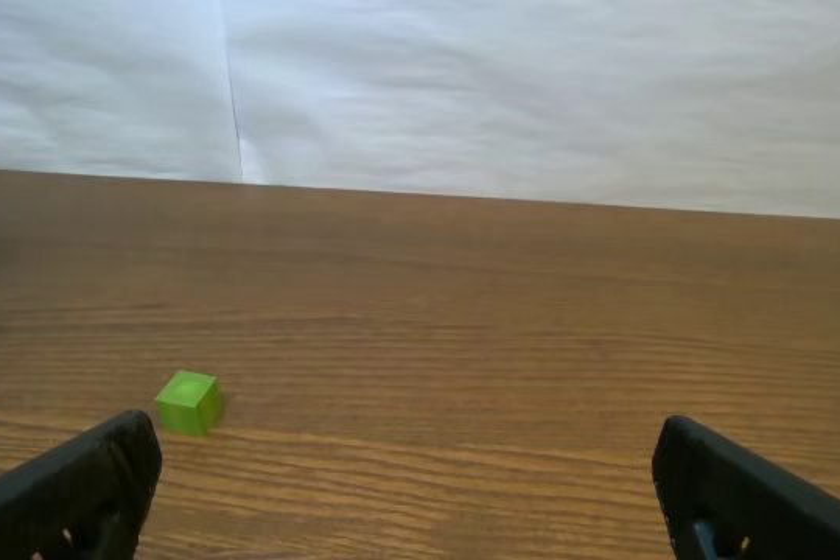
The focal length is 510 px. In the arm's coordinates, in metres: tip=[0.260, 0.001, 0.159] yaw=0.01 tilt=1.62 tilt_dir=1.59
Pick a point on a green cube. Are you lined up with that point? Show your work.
Green cube: at (190, 402)
Where the gripper would land, going straight down: below the image
Gap right in the image ≈ -0.132 m
Gap up in the image ≈ 0.139 m
Image right, in the arm's axes = (cos(yaw), sin(yaw)) = (cos(0.01), sin(0.01)) = (1.000, 0.010)
Image up, in the arm's axes = (-sin(yaw), cos(yaw)) = (-0.010, 1.000)
Move = gap right · image right + gap up · image up = -0.132 · (1.000, 0.010) + 0.139 · (-0.010, 1.000) = (-0.133, 0.138) m
Target = tip + move = (0.260, 0.001) + (-0.133, 0.138) = (0.127, 0.139) m
Length of the move = √((-0.133)² + 0.138²) = 0.192 m
Lined up (within 0.02 m)? 0.192 ≥ 0.02, so no
